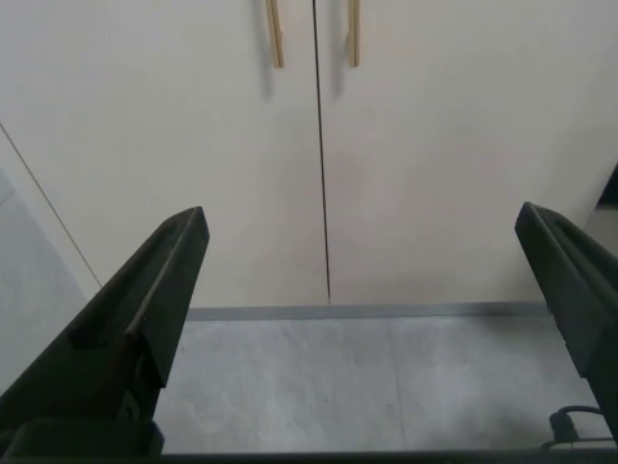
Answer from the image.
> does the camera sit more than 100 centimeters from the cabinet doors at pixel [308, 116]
no
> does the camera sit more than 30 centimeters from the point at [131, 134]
yes
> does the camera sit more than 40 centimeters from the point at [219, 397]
yes
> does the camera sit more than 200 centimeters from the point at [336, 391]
no
